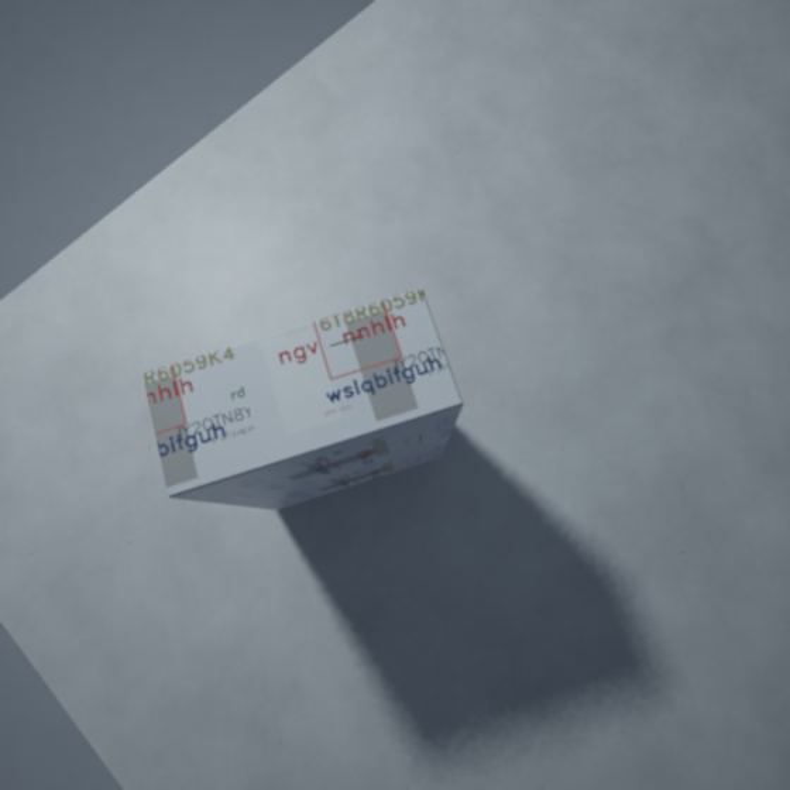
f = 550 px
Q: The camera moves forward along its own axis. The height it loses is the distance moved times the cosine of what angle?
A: 13°
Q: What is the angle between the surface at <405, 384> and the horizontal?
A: 0°
